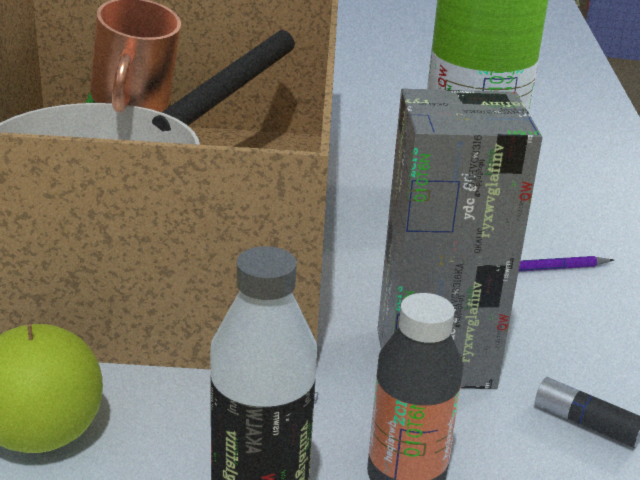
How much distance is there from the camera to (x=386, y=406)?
58.6 cm

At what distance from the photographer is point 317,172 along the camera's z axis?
2.064 feet

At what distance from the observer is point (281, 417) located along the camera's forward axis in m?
0.526

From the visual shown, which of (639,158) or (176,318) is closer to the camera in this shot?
(176,318)

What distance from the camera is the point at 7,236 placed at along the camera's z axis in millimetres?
660

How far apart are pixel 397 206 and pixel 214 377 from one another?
20.0 cm

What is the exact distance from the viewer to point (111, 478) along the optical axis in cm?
61.4

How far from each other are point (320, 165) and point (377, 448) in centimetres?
17.5

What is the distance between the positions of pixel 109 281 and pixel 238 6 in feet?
1.321

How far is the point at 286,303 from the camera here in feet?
1.679

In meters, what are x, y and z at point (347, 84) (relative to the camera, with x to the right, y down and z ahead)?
(0.032, -0.180, 1.179)

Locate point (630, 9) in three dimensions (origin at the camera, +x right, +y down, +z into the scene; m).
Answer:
(1.108, -0.822, 3.631)

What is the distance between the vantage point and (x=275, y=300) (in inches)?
19.93

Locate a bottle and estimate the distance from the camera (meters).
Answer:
(416, 394), 0.570 meters

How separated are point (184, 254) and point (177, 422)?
0.109 meters

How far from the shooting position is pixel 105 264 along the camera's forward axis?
669 millimetres

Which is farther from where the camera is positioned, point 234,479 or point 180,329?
point 180,329

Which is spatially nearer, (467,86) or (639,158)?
(467,86)
